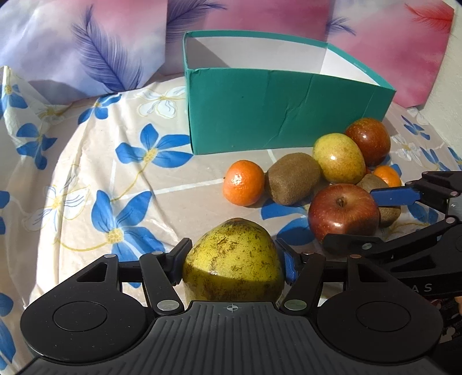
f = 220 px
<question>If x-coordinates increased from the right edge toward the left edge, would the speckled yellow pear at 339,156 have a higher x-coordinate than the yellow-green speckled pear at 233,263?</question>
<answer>no</answer>
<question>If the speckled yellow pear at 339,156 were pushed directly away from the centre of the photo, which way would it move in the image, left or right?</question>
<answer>right</answer>
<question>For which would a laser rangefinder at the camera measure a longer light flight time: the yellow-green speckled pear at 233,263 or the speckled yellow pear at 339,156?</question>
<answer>the speckled yellow pear</answer>
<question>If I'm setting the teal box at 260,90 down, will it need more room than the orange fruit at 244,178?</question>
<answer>yes</answer>
